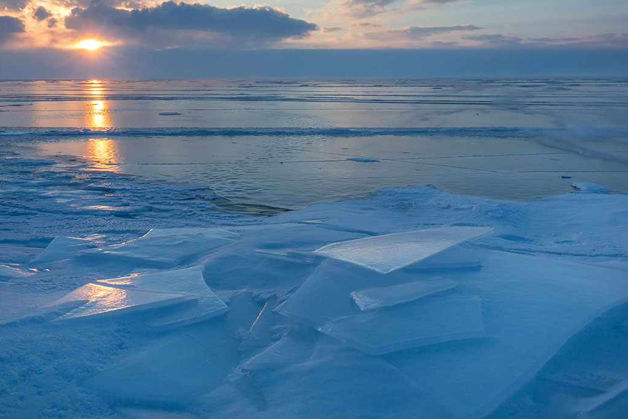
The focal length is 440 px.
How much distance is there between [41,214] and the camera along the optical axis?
4.72m

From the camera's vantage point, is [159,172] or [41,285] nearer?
[41,285]

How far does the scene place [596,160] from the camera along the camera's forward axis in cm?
818

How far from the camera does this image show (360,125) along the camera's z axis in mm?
13302

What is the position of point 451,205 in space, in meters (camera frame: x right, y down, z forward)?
(1.57, -0.05, 4.98)

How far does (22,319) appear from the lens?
87.5 inches

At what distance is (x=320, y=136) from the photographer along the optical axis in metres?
11.2

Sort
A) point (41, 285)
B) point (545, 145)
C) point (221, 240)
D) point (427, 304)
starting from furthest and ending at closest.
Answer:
point (545, 145), point (221, 240), point (41, 285), point (427, 304)

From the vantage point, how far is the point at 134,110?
60.2 feet

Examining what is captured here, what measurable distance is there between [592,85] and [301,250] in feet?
168

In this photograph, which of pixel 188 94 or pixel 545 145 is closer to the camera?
pixel 545 145

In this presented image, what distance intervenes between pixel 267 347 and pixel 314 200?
3438 mm

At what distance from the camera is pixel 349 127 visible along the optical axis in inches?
505

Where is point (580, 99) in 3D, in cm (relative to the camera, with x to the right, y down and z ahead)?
(1464, -605, 2408)

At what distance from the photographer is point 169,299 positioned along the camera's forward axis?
8.01 feet

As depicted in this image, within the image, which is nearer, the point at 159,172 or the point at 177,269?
the point at 177,269

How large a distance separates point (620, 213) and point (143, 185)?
18.9ft

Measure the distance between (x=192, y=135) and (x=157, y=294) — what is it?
9.29 meters

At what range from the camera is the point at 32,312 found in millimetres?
2311

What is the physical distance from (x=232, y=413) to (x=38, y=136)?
1139 centimetres

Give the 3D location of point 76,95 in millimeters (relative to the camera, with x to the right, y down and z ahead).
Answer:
(-15926, -7634, 29807)

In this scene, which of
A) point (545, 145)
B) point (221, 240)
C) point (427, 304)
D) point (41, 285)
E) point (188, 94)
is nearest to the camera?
point (427, 304)

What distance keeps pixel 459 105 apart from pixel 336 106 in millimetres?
5814
